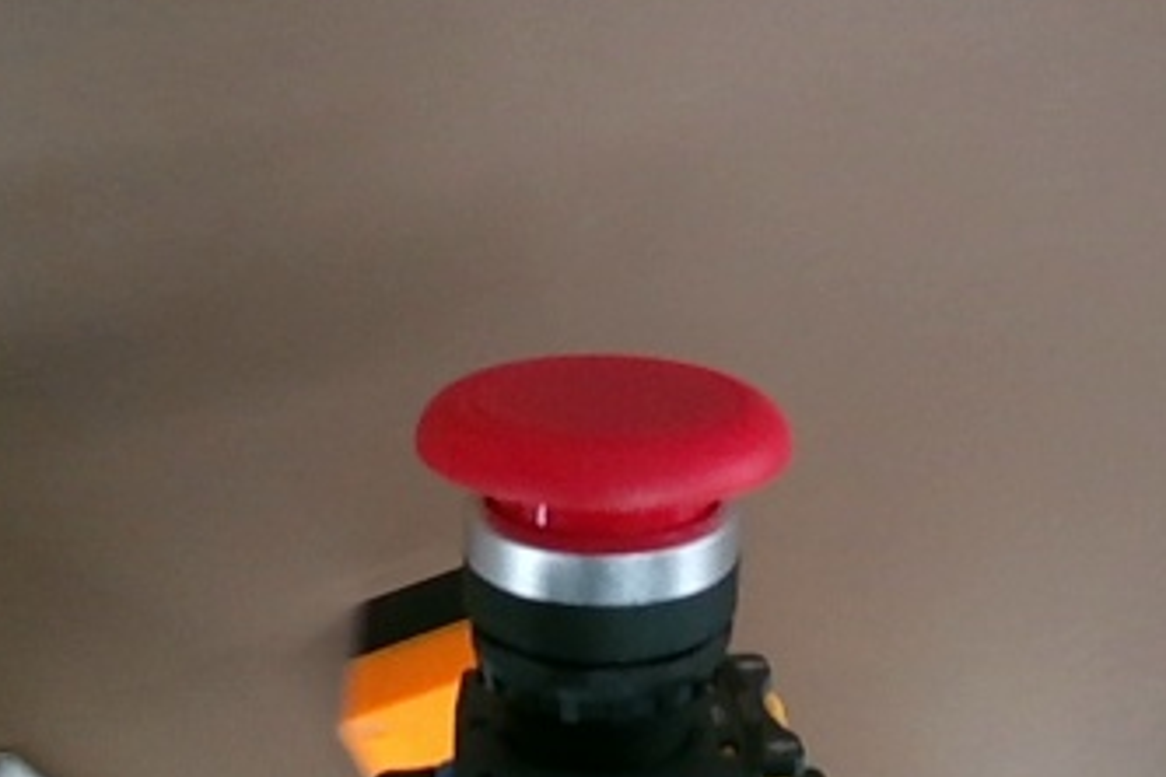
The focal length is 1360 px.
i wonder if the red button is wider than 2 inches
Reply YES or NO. NO
